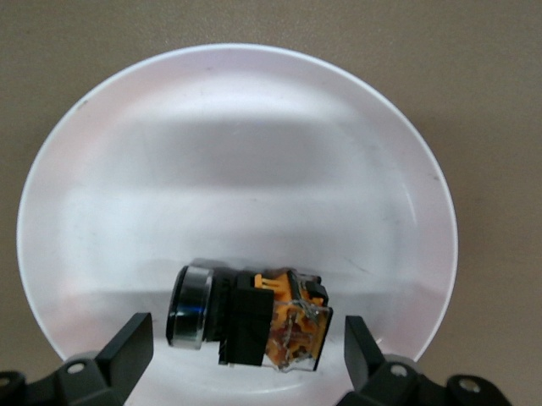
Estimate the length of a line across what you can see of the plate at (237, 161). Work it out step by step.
True size ≈ 17.6 cm
Edges: (17, 224), (456, 224)
Size in pixels = 456 - 17 = 439 px
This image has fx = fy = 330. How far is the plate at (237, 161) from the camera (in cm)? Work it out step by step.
Distance = focal length * true size / size in pixels = 330 * 17.6 / 439 = 13.2 cm
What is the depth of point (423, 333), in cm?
15.1
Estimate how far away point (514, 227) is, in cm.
15.6
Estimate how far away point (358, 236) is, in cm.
15.4
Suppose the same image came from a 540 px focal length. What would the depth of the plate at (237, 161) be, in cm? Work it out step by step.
Distance = focal length * true size / size in pixels = 540 * 17.6 / 439 = 21.6 cm
